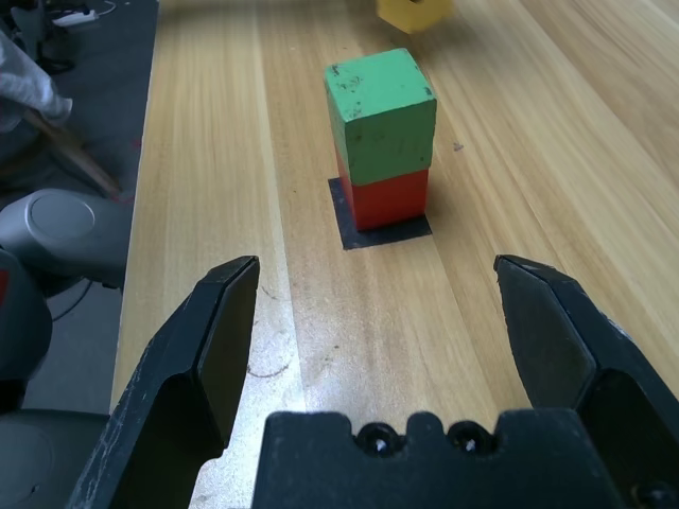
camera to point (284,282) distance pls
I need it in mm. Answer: Looks like 221 mm.
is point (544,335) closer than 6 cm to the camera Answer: nope
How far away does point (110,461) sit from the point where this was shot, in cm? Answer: About 6.6 cm.
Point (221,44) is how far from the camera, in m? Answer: Estimated at 0.361 m.
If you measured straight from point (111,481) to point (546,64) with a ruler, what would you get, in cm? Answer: It's about 35.6 cm.
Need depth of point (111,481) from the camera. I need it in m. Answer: I'd estimate 0.063 m.
